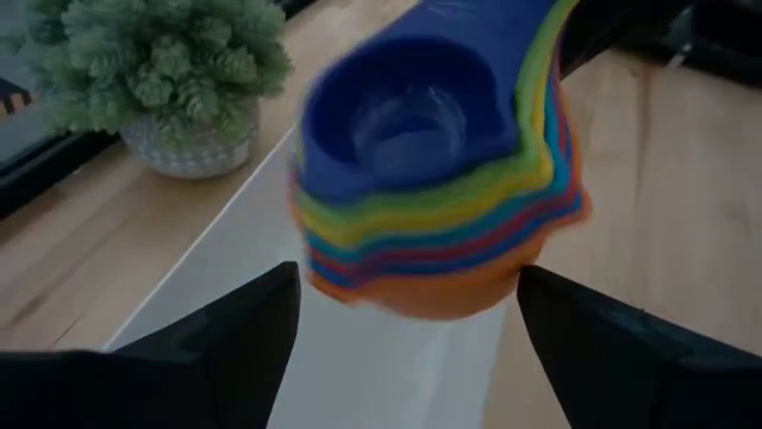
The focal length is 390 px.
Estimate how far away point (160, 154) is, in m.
0.238
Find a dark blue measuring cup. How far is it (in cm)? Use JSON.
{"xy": [408, 119], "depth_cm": 9.5}
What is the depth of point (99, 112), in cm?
19.1
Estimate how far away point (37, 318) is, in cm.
20.4
